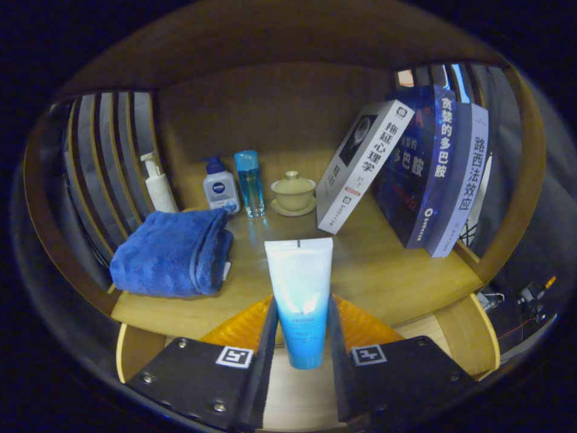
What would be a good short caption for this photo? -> Gripper holding a tube at a wooden shelf
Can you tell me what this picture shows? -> A two-fingered gripper holds a white-and-blue tube in front of a wooden shelf with a folded blue towel, some bottles, a lidded cup on a saucer and a few books with Chinese titles.
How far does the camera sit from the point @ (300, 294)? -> 4.5 inches.
